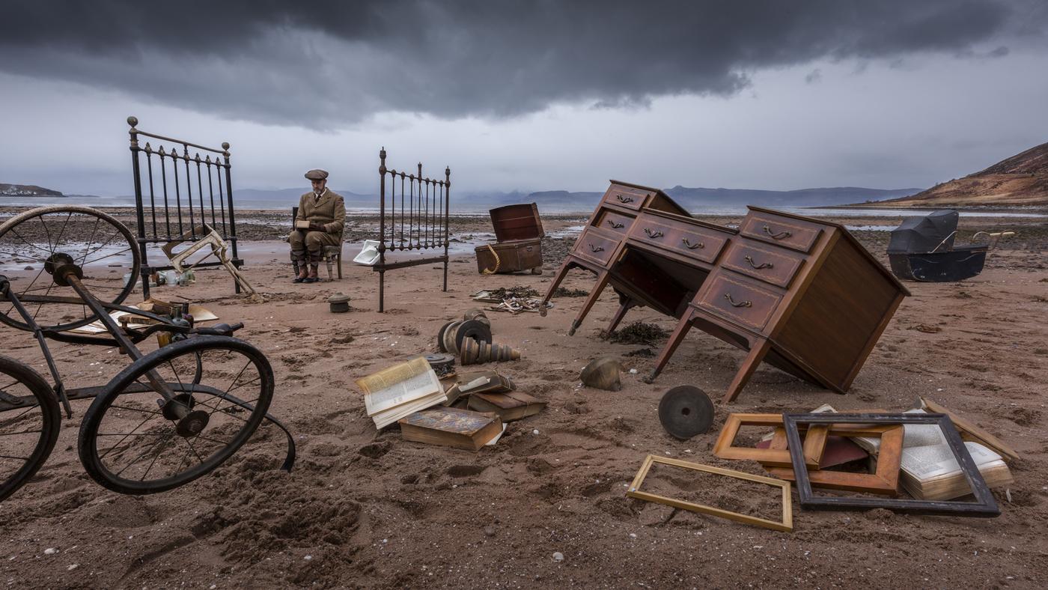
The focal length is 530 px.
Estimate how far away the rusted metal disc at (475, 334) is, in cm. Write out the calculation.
Edges: (455, 336), (492, 335)
Physical size: about 35.6 cm
Size in pixels = sqrt((492 - 455)^2 + (336 - 335)^2) = 37 px
Distance = focal length * physical size / size in pixels = 530 * 35.6 / 37 = 509.9 cm
